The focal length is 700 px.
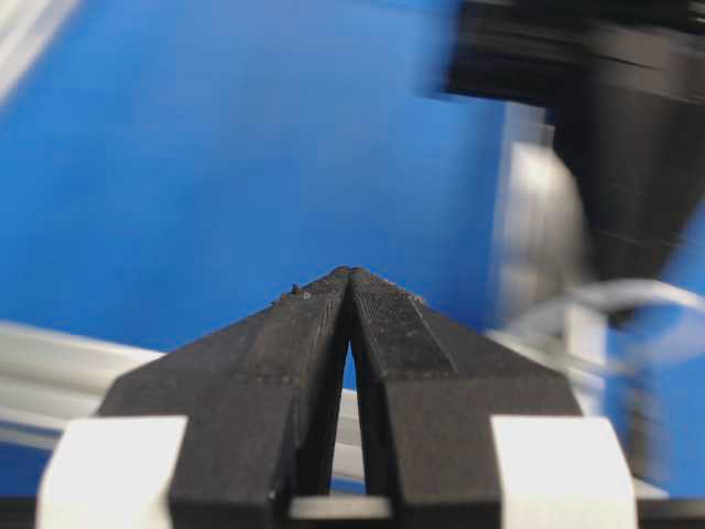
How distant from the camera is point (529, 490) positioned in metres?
0.061

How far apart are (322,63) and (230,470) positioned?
315 mm

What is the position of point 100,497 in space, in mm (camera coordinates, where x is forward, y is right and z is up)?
(61, -21, -21)

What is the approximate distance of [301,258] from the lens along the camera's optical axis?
28.6 cm

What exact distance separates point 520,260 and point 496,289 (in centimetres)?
1.5

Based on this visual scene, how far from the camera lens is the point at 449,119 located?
1.114 ft

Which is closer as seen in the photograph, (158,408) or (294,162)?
(158,408)

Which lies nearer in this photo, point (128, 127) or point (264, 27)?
point (128, 127)

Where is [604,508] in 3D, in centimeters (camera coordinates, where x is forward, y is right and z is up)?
(6.1, 2.3, -2.2)

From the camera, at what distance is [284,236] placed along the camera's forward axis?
292mm

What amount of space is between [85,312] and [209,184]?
0.077 m

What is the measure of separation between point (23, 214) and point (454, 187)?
0.605 feet

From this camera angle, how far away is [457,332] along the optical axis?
9.7cm

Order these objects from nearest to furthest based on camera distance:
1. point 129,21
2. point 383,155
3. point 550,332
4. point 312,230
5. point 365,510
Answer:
point 365,510 < point 550,332 < point 312,230 < point 383,155 < point 129,21

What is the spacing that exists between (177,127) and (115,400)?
26.7cm

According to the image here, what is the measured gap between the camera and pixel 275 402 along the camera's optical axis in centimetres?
7.1

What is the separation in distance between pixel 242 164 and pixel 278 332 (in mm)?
226

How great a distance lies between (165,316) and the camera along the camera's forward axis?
267mm

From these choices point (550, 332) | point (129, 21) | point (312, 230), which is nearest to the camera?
point (550, 332)

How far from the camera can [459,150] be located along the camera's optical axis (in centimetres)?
32.8

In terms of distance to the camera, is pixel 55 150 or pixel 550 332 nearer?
pixel 550 332

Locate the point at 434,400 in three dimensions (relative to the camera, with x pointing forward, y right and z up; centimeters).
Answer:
(7.2, 1.0, -1.4)

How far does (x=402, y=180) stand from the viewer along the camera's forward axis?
315mm
